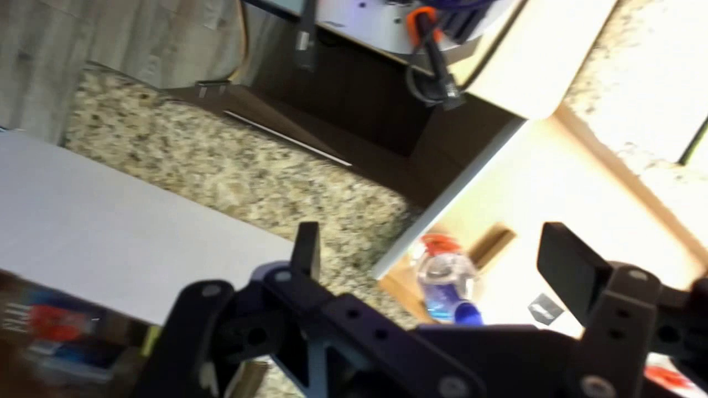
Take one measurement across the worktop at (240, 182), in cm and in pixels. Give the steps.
True size ≈ 45.5 cm
Edges: (73, 101), (384, 252)
Size in the image = √((384 - 73)² + (252 - 101)²) = 346 px
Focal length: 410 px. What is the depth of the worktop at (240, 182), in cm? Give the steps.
Depth = focal length × true size / size in the image = 410 × 45.5 / 346 = 53.9 cm
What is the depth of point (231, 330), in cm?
10.7
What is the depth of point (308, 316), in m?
0.093
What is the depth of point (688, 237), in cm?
57.6
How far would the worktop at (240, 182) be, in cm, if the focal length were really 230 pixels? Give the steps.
Depth = focal length × true size / size in the image = 230 × 45.5 / 346 = 30.2 cm
